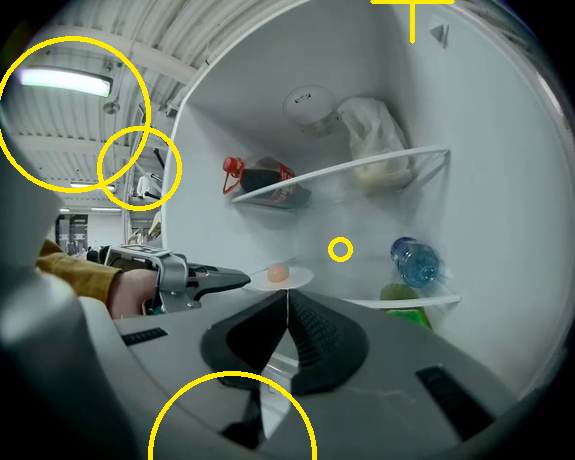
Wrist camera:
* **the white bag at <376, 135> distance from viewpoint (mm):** 221
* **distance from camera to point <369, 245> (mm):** 396
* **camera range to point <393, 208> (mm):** 356
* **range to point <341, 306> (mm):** 76
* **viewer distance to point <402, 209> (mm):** 342
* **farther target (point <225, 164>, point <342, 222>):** point <342, 222>
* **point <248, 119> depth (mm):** 288
